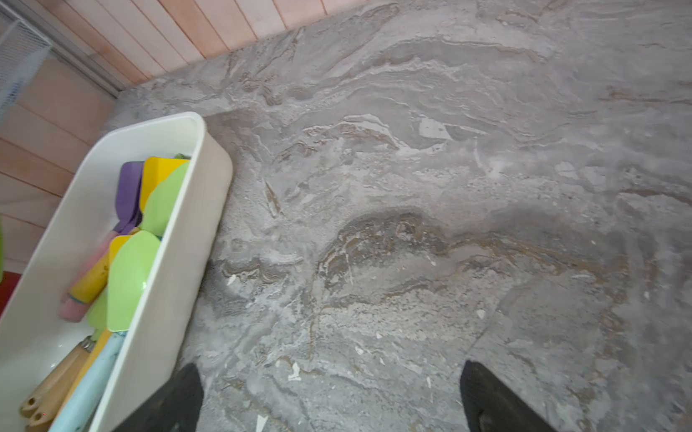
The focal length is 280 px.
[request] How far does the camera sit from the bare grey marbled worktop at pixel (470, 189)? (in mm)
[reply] Somewhere near 242 mm.
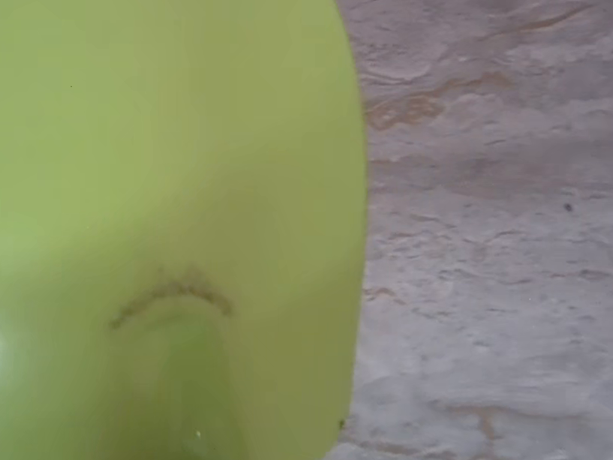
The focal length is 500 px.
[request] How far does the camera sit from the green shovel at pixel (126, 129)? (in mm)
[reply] Somewhere near 59 mm.
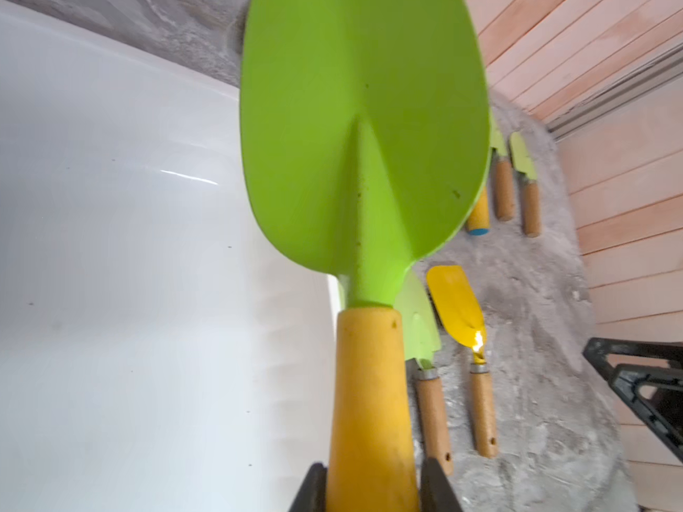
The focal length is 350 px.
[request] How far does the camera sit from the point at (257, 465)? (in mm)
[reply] Somewhere near 219 mm.
